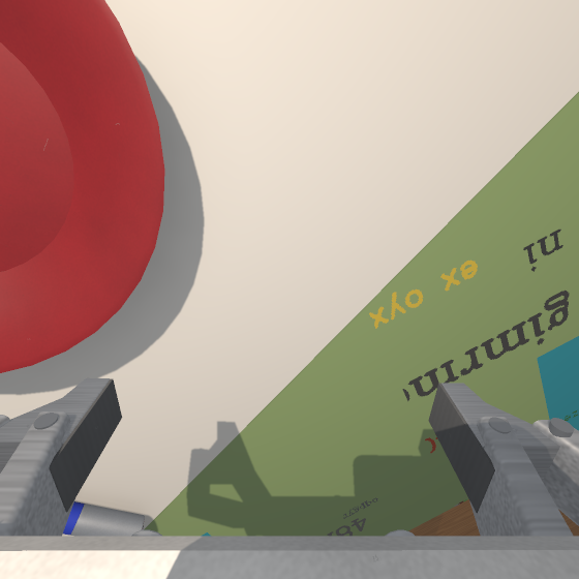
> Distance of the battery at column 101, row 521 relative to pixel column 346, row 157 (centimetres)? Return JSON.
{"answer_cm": 22.5}
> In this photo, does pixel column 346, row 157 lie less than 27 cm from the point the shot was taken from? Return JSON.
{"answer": true}
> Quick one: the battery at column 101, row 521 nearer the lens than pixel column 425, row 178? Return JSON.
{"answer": false}
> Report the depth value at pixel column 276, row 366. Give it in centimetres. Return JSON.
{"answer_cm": 17.6}
